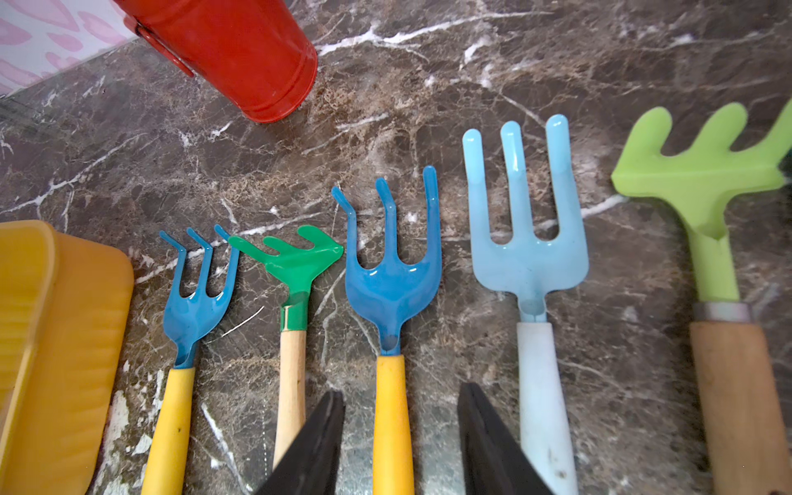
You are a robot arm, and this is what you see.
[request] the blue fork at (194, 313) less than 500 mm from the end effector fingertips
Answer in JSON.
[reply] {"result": true}
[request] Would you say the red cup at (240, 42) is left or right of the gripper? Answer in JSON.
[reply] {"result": "left"}
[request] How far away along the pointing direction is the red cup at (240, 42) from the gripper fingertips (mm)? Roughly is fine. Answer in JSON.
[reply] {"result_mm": 182}
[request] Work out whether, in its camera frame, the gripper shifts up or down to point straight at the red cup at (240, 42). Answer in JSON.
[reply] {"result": "up"}
